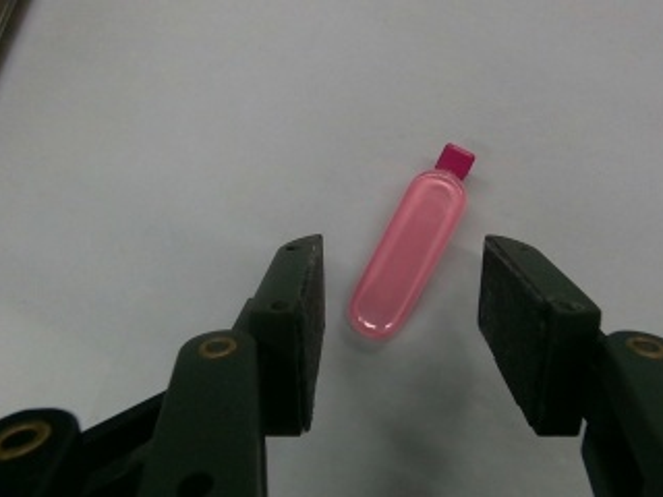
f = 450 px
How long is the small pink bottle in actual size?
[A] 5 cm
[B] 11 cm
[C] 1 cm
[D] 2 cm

[A]

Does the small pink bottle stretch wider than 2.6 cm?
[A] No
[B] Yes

[A]

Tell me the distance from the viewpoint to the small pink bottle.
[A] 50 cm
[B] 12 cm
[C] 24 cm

[B]

